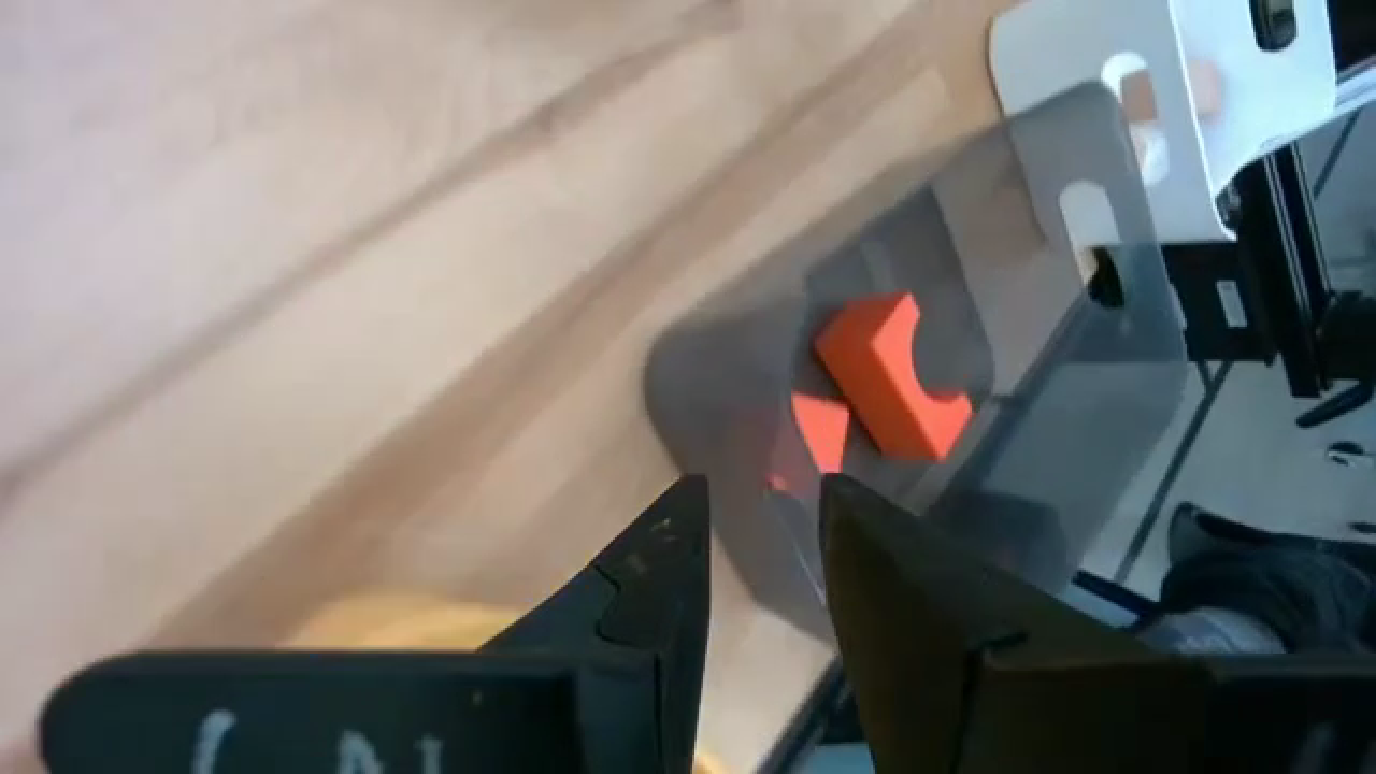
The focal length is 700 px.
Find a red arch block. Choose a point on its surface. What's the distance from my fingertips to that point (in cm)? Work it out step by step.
Where the fingertips would meet: at (758, 515), depth ~ 11.0 cm
Red arch block: at (914, 422), depth ~ 25.5 cm
Ahead = object depth - fingertip depth = 25.5 - 11.0 = 14.5 cm
Right of the fingertips ~ 7.1 cm
Down from the fingertips ~ -0.9 cm
Total distance = sqrt(ahead**2 + right**2 + down**2) = sqrt(14.5**2 + 7.1**2 + (-0.9)**2) = 16.2 cm
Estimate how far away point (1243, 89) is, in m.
0.40
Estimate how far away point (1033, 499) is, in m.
0.29
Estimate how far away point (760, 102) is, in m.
0.25
